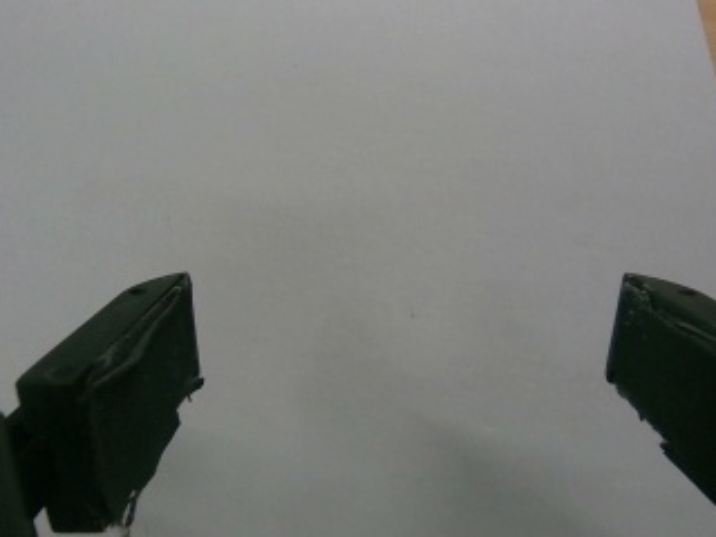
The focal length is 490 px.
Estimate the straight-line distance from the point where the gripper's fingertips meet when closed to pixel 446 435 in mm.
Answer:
46

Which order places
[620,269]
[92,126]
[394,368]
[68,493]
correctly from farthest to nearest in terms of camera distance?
1. [92,126]
2. [620,269]
3. [394,368]
4. [68,493]

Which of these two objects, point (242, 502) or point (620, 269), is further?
point (620, 269)

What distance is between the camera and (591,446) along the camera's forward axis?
0.434 feet

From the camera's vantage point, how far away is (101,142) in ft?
0.621

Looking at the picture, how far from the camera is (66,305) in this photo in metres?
0.147

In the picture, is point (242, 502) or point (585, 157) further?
point (585, 157)

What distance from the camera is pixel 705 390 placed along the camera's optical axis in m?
0.070

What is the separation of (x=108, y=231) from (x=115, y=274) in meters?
0.019

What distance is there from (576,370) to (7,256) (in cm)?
18.2

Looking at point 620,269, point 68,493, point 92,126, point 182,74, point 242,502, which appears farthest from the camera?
point 182,74

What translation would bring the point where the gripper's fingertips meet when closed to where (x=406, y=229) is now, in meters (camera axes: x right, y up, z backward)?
(0.008, 0.020, -0.060)

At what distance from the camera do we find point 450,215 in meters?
0.177

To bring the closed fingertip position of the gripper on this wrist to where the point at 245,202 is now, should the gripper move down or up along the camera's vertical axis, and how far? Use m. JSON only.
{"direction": "up", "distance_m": 0.030}

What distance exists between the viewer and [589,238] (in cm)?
17.6

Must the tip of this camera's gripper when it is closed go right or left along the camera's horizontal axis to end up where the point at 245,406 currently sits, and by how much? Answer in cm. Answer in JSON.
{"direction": "left", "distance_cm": 4.0}

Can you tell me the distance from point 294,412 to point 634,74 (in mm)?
232

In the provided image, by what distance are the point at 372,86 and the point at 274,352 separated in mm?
136

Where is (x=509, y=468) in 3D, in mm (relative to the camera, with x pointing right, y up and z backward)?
(40, -53, -127)

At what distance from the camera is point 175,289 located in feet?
0.281

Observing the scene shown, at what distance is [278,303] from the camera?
0.498ft

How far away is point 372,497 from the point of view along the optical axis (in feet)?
0.397

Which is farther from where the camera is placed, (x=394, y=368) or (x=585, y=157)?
(x=585, y=157)

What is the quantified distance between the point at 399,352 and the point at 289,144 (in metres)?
0.098

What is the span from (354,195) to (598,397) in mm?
104

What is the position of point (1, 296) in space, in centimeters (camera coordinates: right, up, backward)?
(-10.9, -0.9, -14.7)

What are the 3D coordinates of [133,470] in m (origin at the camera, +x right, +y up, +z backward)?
(-0.032, -0.029, -0.070)
